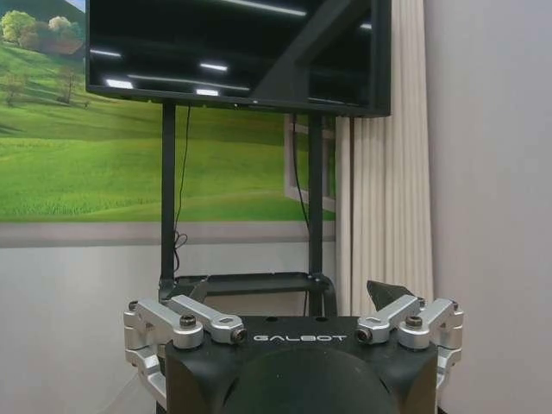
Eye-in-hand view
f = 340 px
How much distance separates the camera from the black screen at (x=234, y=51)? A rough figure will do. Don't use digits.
One thousand sixteen millimetres.
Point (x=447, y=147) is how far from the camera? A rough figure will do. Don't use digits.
One thousand two hundred twenty-four millimetres.
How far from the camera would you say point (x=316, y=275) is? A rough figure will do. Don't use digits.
One thousand one hundred seventy-two millimetres.
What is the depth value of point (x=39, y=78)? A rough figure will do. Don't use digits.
One thousand one hundred twenty-eight millimetres.
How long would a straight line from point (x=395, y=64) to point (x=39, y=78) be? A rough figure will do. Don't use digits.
One thousand two hundred fifty-six millimetres.
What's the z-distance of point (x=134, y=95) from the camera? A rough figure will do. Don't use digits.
Nine hundred fifty millimetres.
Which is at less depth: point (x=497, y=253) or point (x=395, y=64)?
Point (x=497, y=253).
